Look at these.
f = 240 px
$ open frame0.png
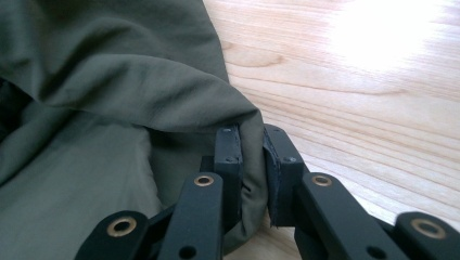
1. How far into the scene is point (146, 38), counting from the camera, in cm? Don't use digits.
Fourteen centimetres.
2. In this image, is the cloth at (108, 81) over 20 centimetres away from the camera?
No.
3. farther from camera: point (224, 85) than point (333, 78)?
No.
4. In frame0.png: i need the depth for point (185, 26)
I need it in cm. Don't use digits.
Fifteen centimetres.
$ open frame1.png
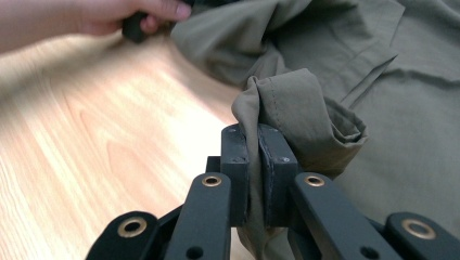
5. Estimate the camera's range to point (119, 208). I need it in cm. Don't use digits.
Seventeen centimetres.
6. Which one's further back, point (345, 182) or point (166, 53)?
Point (166, 53).
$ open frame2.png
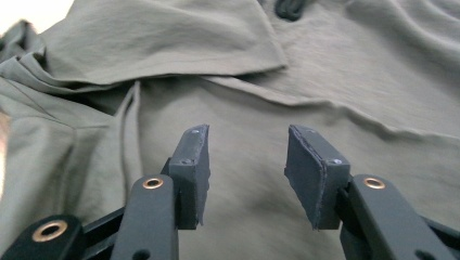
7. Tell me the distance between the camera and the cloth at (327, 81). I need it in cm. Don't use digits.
Seventeen centimetres.
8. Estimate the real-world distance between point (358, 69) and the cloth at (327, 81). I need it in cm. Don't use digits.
Three centimetres.
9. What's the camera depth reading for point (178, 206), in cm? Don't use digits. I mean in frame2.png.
Seven centimetres.
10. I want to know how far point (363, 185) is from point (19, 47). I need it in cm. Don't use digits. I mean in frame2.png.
Twenty-five centimetres.
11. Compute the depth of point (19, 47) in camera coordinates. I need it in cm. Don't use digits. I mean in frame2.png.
Nineteen centimetres.
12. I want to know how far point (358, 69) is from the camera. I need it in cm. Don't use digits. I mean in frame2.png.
Seventeen centimetres.
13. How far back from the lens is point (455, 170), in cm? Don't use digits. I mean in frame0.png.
Ten centimetres.
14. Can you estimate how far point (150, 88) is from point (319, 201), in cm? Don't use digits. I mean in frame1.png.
Twenty-two centimetres.
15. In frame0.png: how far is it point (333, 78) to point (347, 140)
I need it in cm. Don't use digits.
Four centimetres.
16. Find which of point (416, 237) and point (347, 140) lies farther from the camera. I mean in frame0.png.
Point (347, 140).
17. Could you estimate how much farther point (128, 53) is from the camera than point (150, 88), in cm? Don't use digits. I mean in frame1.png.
Four centimetres.
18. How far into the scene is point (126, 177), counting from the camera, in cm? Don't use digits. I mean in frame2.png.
Twelve centimetres.
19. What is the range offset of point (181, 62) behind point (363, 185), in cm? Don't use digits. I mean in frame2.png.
Eleven centimetres.
